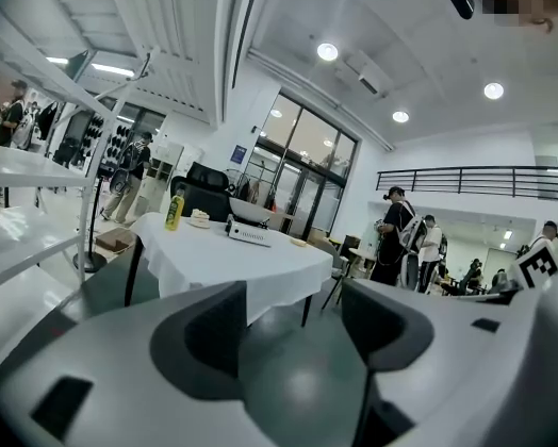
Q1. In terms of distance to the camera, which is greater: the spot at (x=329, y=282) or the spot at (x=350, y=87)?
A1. The spot at (x=350, y=87).

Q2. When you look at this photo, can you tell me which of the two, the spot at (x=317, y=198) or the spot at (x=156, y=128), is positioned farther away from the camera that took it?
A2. The spot at (x=317, y=198).

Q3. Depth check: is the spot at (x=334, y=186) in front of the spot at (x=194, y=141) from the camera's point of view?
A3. No.

